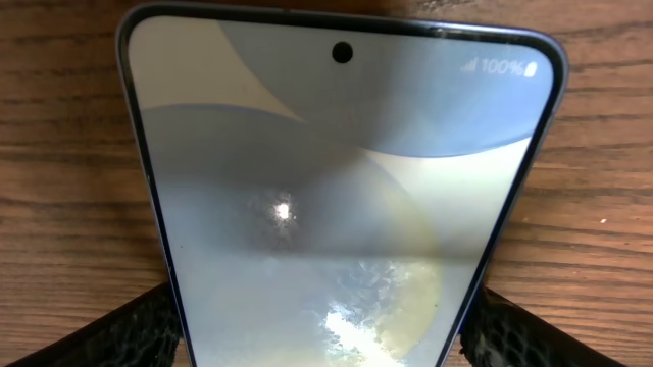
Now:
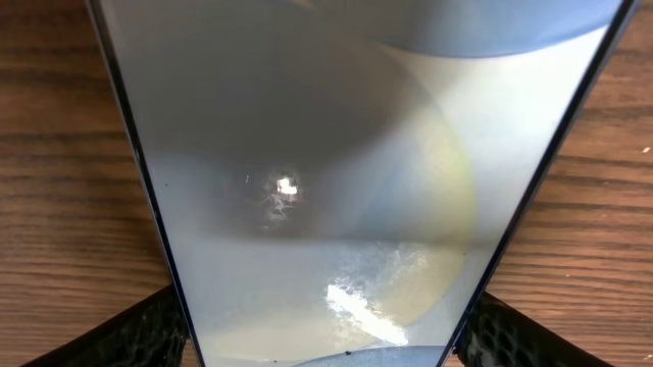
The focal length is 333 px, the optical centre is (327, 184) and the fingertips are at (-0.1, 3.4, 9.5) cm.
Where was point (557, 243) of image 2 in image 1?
[536, 295]
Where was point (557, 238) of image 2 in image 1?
[535, 290]
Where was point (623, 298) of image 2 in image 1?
[599, 343]
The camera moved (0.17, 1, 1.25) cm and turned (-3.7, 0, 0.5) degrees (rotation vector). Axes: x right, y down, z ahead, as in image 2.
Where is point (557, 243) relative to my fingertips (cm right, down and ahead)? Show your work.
Match in image 1: (536, 295)
Lens distortion: small
Corrected for the turn = (536, 295) rotated by (3.7, 0, -0.5) degrees = (533, 270)
Parallax in y = 270 − 243 = 27 px
Pixels from centre = 270 − 184 = 86 px
Depth = (focal length × move down − pixels from centre × move ahead) / parallax = (333 × 1 − 86 × 1.25) / 27 = (333 − 107.5) / 27 = 225.5 / 27 = 8.4 cm
Right of the camera = (x − centre x) × depth / focal length = (557 − 327) × 8.4 / 333 = 5.8 cm
Down from the camera = (y − centre y) × depth / focal length = (243 − 184) × 8.4 / 333 = 1.5 cm
From the fingertips = (right, down, depth) − fingertips = (5.8, 1.5, 8.4) − (-0.1, 3.4, 9.5) = (5.9, -1.9, -1.1) cm
Would closing now pinch that exact spot? no
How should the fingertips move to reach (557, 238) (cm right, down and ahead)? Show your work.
Match in image 1: (535, 290)
Lens distortion: small
Corrected for the turn = (535, 290) rotated by (3.7, 0, -0.5) degrees = (532, 265)
Parallax in y = 265 − 238 = 27 px
Pixels from centre = 265 − 184 = 81 px
Depth = (focal length × move down − pixels from centre × move ahead) / parallax = (333 × 1 − 81 × 1.25) / 27 = (333 − 101.25) / 27 = 231.75 / 27 = 8.6 cm
Right of the camera = (x − centre x) × depth / focal length = (557 − 327) × 8.6 / 333 = 5.9 cm
Down from the camera = (y − centre y) × depth / focal length = (238 − 184) × 8.6 / 333 = 1.4 cm
From the fingertips = (right, down, depth) − fingertips = (5.9, 1.4, 8.6) − (-0.1, 3.4, 9.5) = (6.0, -2.0, -0.9) cm
Would closing now pinch that exact spot? no
